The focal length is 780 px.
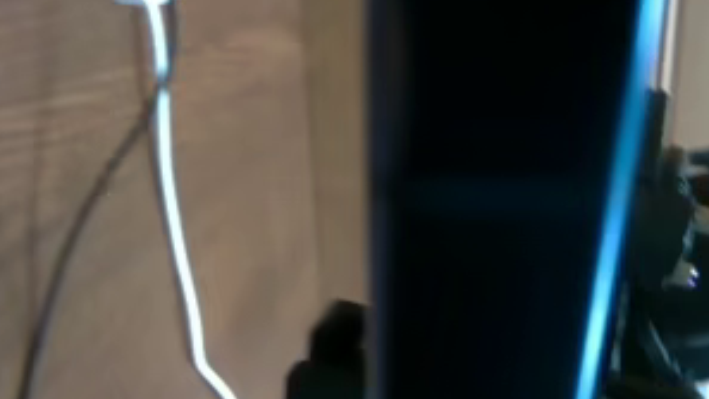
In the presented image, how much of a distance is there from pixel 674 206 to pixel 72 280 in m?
0.393

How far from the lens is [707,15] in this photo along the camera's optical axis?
87.4cm

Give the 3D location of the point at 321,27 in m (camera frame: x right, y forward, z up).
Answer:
(-0.039, 0.967, 0.208)

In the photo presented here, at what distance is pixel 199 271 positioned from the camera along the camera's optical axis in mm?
687

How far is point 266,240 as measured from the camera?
0.849 meters

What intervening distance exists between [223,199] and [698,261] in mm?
552

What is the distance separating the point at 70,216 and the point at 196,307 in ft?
0.656

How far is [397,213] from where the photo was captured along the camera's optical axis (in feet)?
0.151

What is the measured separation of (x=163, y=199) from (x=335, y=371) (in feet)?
1.524

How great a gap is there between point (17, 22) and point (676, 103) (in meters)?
0.731

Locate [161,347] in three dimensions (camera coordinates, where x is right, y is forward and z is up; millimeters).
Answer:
(-151, 620, -118)

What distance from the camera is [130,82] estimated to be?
57.4 centimetres

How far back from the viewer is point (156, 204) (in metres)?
0.611

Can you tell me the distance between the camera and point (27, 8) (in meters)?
0.463

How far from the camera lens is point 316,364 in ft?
0.614

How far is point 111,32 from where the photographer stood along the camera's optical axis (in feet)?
1.792

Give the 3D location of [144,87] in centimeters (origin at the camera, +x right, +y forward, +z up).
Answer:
(-15.4, 59.3, 8.2)

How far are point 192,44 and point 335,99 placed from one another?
1.114 ft
